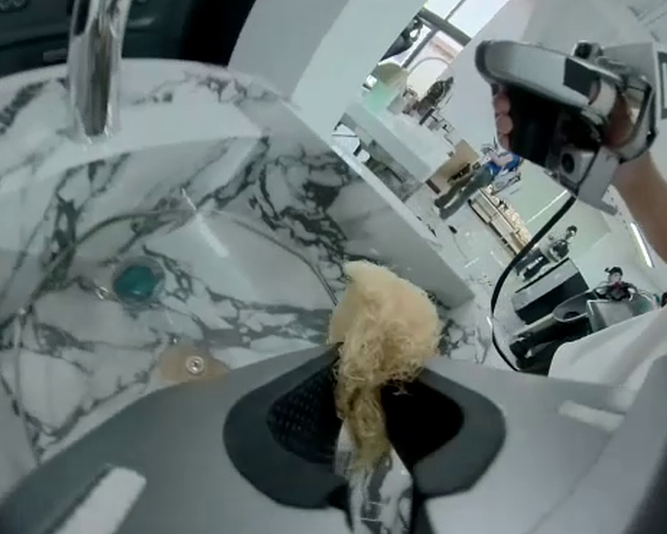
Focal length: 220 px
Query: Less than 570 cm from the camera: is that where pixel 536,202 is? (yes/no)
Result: yes
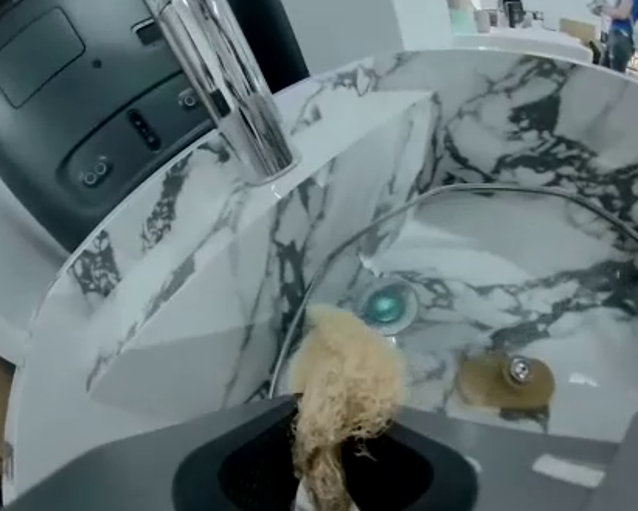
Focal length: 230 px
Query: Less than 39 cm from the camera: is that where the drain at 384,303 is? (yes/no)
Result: yes
